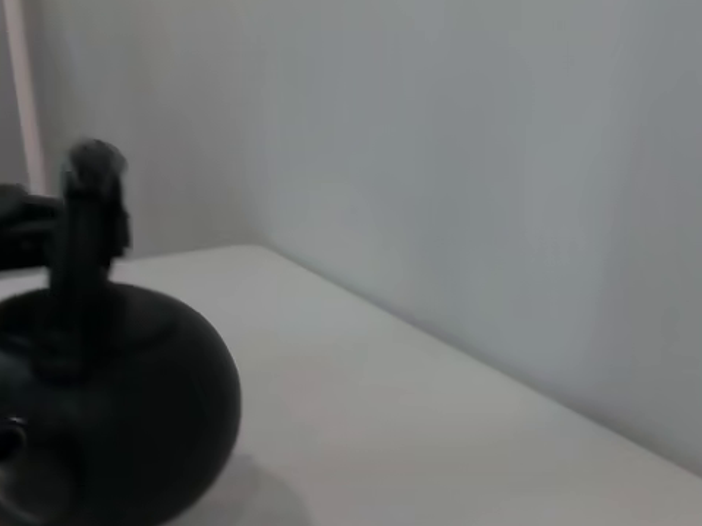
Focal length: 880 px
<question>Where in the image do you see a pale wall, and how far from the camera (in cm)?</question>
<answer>(512, 157), 54 centimetres</answer>
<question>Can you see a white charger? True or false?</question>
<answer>false</answer>
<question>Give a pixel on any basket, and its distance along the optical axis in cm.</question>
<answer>can't see any basket</answer>
